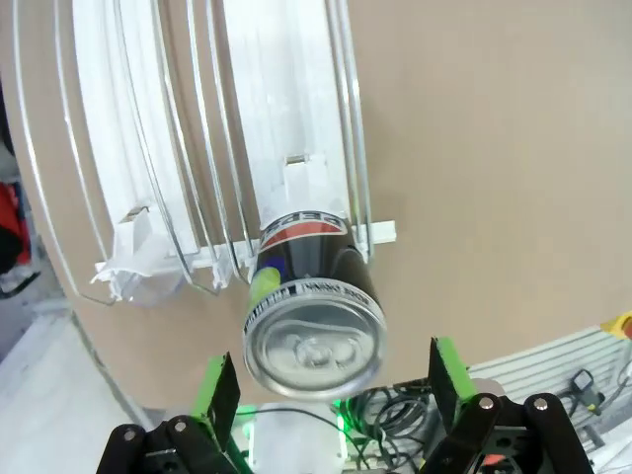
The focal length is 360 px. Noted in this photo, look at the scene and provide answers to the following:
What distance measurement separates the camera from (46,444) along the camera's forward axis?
951 mm

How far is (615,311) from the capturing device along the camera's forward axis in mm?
331

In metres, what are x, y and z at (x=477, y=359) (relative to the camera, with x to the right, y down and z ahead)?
(0.170, 0.123, 0.337)

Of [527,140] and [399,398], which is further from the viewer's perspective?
[399,398]

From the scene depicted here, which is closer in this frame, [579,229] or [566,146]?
[566,146]

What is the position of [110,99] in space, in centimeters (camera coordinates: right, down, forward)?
(-14.6, -10.2, 21.2)

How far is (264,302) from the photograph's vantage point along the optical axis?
0.404ft

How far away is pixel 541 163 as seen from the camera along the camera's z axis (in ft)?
0.827

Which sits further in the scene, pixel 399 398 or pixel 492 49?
pixel 399 398

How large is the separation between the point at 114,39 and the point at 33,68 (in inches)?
3.28

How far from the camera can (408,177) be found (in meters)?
0.254

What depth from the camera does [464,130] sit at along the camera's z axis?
0.241 meters

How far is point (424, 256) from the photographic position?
11.07 inches

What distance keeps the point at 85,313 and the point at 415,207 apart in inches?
12.28

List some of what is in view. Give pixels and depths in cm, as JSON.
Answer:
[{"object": "black can", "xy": [311, 297], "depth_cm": 11.8}]

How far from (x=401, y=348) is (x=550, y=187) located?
0.656ft

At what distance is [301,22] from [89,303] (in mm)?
297

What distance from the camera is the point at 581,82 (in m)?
0.223
